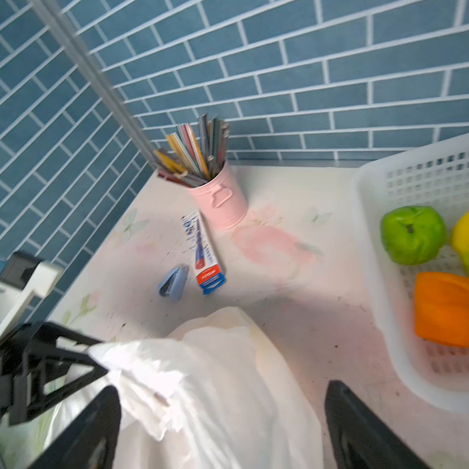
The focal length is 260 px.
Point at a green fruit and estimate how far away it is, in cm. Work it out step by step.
Pixel: (414, 233)
Opposite edges: (413, 206), (413, 264)
Size in the image = 264 - 206 = 58 px
Physical size ≈ 6.8 cm
Depth = focal length * physical size / size in the image = 260 * 6.8 / 58 = 30.5 cm
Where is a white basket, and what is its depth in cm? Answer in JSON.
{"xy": [425, 181], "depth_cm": 33.1}
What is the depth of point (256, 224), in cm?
52.1
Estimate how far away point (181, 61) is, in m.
0.533
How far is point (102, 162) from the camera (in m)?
0.753
